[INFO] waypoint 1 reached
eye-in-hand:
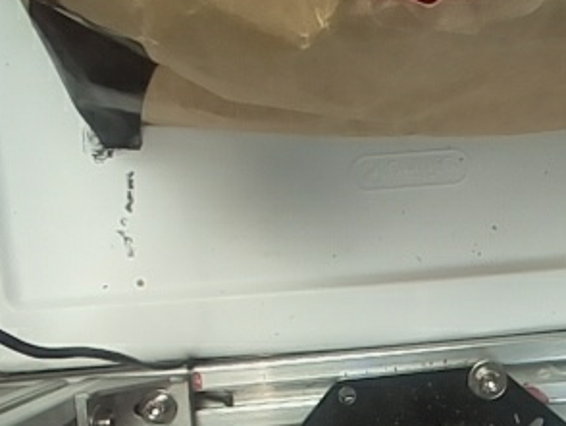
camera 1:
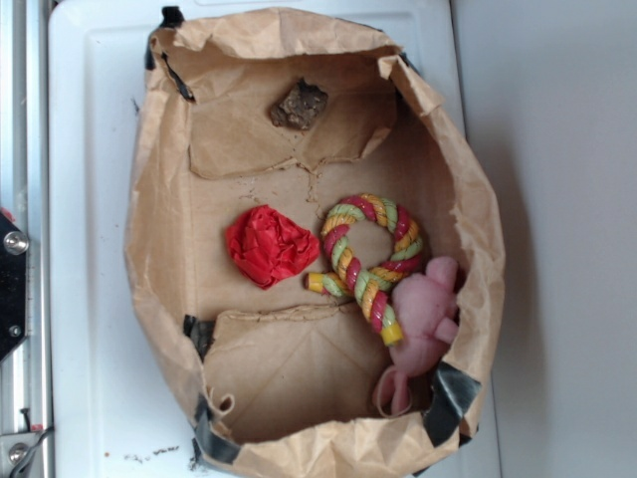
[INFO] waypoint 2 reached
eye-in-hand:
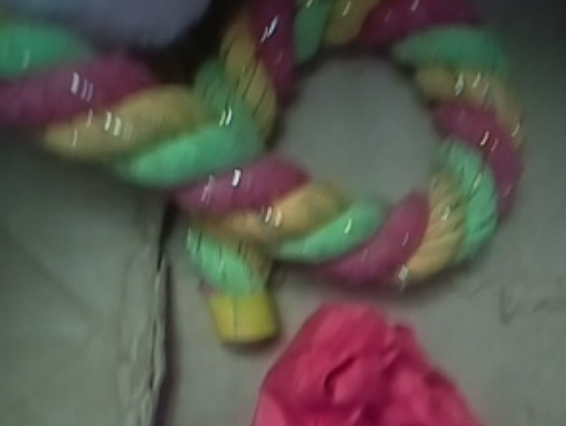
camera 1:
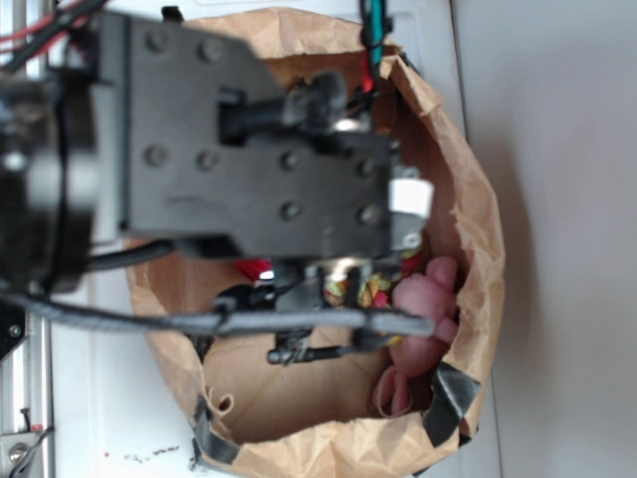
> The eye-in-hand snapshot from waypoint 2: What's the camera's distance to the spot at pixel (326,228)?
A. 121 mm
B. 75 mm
A
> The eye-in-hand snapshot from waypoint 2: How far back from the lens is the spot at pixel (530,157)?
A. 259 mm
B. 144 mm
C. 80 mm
B
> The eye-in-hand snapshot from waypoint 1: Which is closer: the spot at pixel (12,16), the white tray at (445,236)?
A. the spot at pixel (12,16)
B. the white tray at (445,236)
B
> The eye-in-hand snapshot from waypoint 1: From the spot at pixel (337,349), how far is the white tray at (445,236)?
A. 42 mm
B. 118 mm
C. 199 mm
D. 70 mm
D
